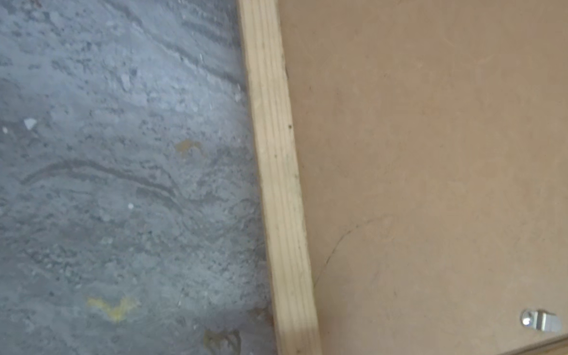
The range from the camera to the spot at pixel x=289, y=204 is 11.8 centimetres.
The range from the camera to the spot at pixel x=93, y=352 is 12.6 centimetres.
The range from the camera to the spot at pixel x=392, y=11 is 14.2 centimetres.
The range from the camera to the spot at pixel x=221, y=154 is 13.9 centimetres.
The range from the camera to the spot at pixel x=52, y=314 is 12.6 centimetres.
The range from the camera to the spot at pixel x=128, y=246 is 13.1 centimetres.
